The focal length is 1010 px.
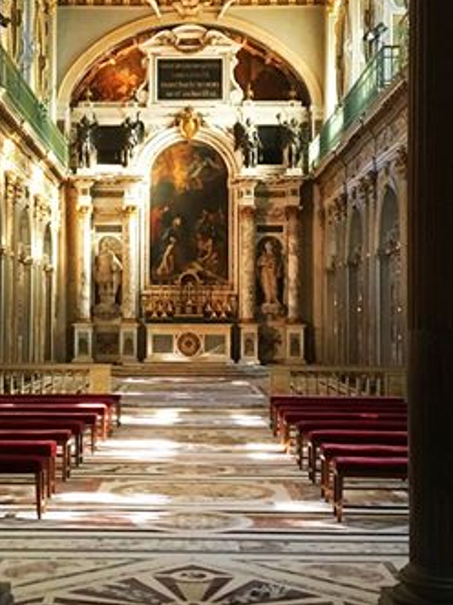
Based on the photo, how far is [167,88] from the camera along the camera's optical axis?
31359 millimetres

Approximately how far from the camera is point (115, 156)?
104 ft

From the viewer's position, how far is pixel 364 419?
485 inches

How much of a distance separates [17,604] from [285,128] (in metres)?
25.7

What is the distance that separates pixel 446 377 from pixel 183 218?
26494mm

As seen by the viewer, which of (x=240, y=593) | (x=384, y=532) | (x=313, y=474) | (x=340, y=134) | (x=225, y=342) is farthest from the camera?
(x=225, y=342)

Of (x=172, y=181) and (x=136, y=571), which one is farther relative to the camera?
(x=172, y=181)

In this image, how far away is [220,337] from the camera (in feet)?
101

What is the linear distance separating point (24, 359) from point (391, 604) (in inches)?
762

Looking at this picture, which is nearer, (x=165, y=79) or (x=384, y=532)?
(x=384, y=532)

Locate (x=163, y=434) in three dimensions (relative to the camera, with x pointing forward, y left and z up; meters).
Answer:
(16.17, 1.01, -2.09)

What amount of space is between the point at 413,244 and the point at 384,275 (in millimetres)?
15764

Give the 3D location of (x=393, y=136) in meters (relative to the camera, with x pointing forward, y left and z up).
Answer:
(19.71, -3.22, 3.22)

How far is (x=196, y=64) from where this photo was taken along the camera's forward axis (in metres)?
31.2

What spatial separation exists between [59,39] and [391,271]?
47.1 feet

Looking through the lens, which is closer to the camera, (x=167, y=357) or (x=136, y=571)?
(x=136, y=571)

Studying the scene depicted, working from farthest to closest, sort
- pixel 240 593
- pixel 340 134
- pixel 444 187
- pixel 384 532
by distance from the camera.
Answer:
pixel 340 134 > pixel 384 532 > pixel 240 593 > pixel 444 187

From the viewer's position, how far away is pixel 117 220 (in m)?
31.6

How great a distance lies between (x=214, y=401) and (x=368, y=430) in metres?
10.6

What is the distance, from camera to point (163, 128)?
31424mm

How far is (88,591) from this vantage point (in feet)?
22.2

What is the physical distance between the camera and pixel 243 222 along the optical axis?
3108 centimetres

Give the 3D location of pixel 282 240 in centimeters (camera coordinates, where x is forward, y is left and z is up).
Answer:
(3148, -171, 193)
